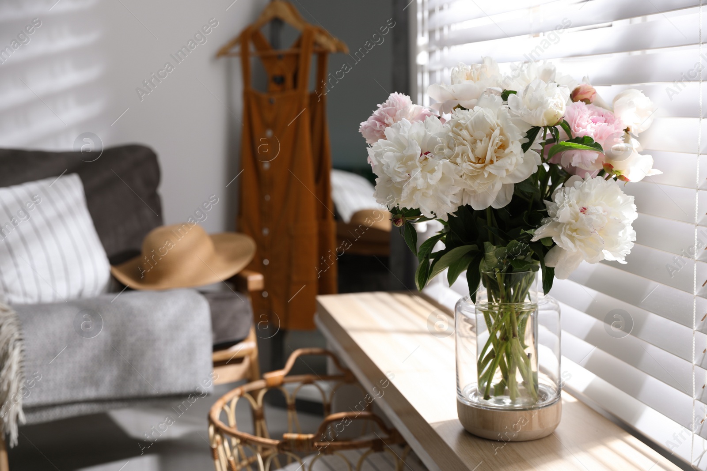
For the gray blanket and the glass vase, which is farther from the camera? gray blanket
Which lies at the greater depth: the bouquet of peonies or the gray cushion at (x=229, y=317)? gray cushion
What is the depth value of the straw hat at (x=185, y=258), in metres? Leave out the unit. 2.25
If you measured from the camera, would the spot at (x=138, y=9) or the spot at (x=659, y=224) be closer? spot at (x=659, y=224)
What's the depth to the brown pinafore dress at (x=286, y=181), in metres? Leave out the unit. 2.53
Estimate the distance that separates the straw hat at (x=185, y=258) and the glass vase at (x=508, y=359). I need it in metres. Leave out the unit. 1.18
So how far away from us is the spot at (x=218, y=322) in this picture, in metres? Leave out the unit. 2.16
How far does the camera sit from the spot at (x=103, y=211), in metres? Leave out the unit. 2.42
